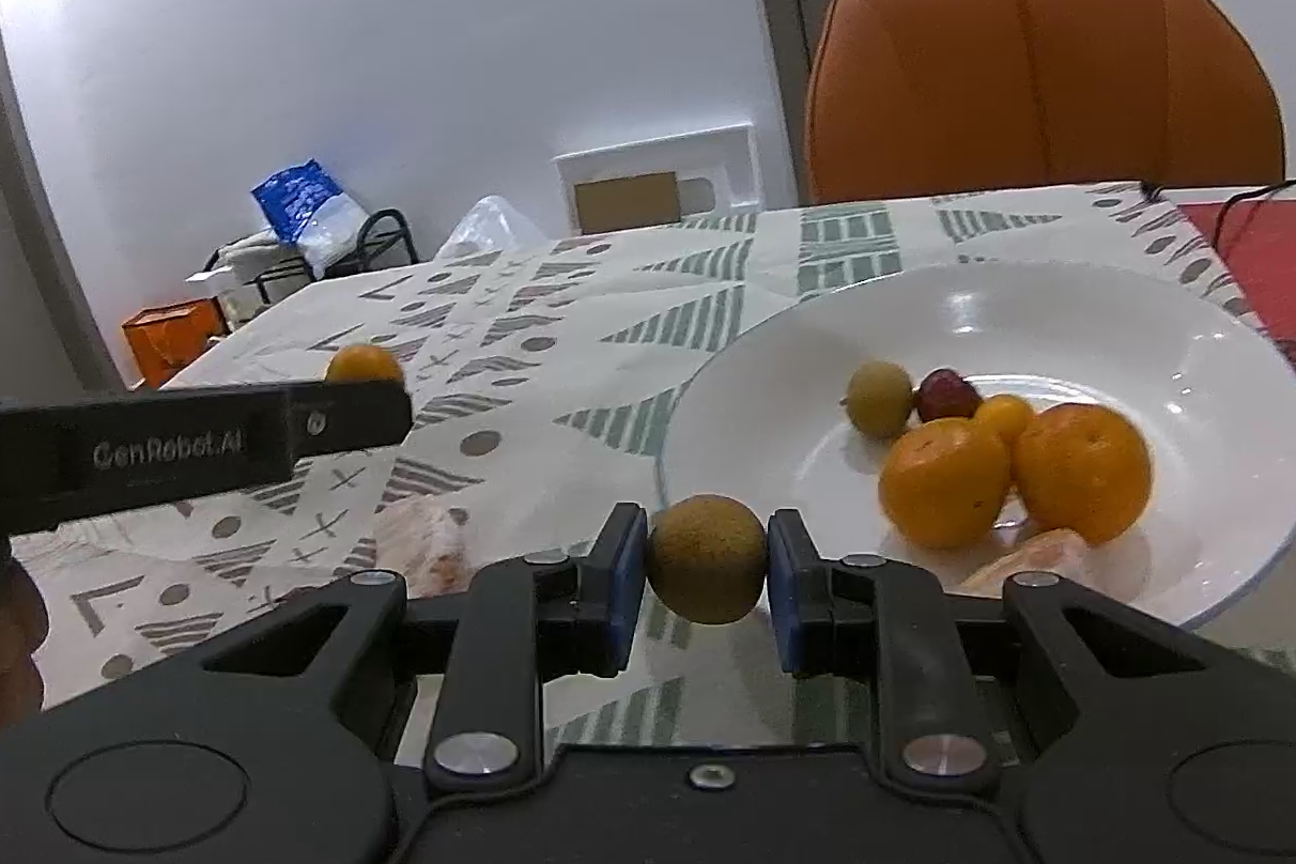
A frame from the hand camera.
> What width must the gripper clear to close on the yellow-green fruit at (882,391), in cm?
2.4 centimeters.
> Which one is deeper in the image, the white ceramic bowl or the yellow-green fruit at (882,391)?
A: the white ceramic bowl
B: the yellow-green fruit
B: the yellow-green fruit
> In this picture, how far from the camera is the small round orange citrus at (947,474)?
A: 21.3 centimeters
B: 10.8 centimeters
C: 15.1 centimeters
A: 21.3 centimeters
